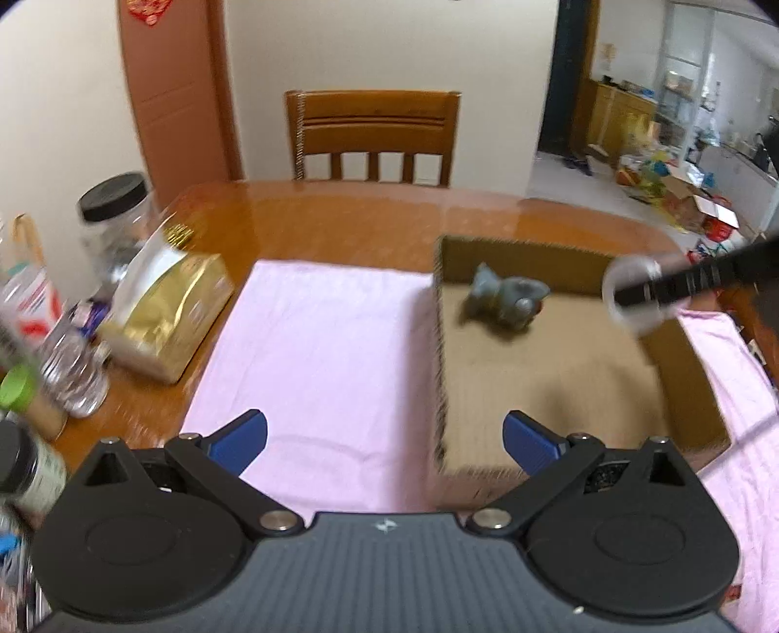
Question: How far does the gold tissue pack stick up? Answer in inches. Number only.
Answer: 3.6

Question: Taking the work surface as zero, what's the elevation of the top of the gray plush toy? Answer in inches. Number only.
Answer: 2.7

